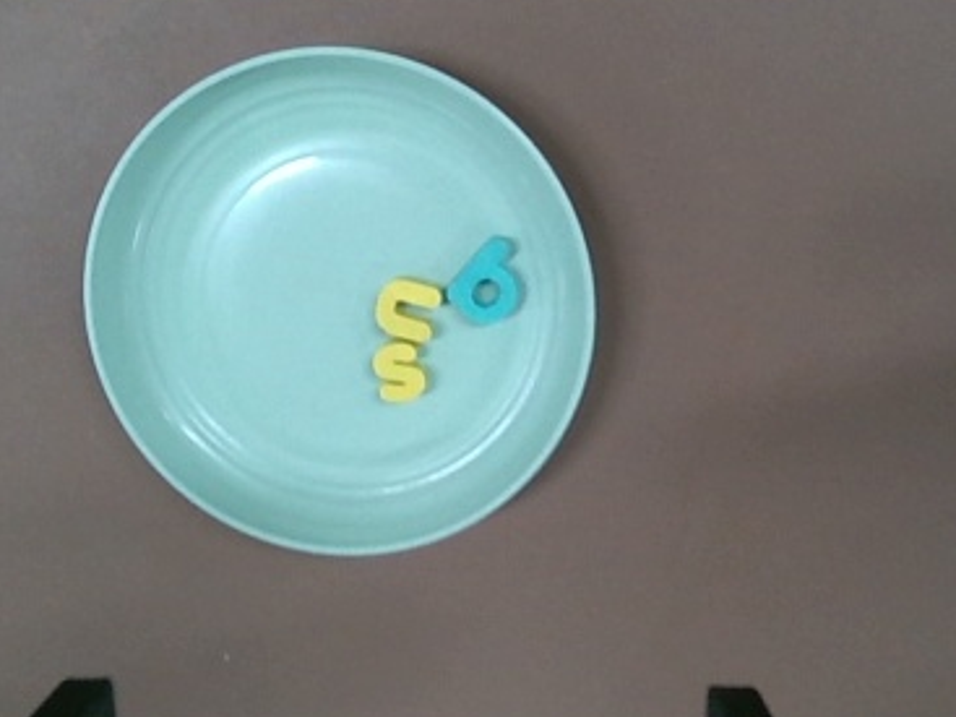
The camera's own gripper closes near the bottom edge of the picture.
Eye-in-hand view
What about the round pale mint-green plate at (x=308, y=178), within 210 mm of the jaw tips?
nope
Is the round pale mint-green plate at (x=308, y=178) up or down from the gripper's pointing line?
up
